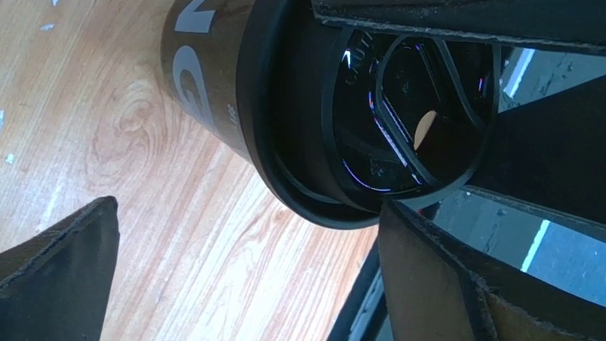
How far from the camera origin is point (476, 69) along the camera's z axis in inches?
6.42

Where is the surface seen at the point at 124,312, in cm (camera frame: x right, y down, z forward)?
(-7.8, 6.2, 23.4)

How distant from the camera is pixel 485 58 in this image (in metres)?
0.163

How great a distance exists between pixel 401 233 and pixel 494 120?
0.063m

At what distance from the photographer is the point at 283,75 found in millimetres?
129

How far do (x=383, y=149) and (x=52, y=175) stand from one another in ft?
0.416

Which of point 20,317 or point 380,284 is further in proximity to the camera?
point 380,284

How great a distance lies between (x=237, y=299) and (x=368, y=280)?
0.313 ft

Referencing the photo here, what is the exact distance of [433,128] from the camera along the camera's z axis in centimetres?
16.5

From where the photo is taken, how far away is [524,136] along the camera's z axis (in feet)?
0.549

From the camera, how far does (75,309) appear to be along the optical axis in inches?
4.29

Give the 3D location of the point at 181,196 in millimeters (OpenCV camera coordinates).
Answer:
(-53, 12, 236)

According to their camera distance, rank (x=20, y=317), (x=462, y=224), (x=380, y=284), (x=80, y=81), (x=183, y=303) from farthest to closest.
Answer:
(x=462, y=224), (x=380, y=284), (x=183, y=303), (x=80, y=81), (x=20, y=317)

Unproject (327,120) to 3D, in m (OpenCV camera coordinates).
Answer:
(0.005, -0.012, 0.128)

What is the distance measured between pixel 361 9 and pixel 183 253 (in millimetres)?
163

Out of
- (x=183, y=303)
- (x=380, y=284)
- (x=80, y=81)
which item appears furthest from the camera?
(x=380, y=284)

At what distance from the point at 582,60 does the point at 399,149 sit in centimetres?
30.4

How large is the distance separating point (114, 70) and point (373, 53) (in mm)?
112

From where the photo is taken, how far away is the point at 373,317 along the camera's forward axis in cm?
35.1

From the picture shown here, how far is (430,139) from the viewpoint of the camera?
16.4 cm

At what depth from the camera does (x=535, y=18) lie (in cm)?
9.0

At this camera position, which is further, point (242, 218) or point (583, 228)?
point (242, 218)

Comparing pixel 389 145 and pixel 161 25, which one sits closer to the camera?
pixel 389 145
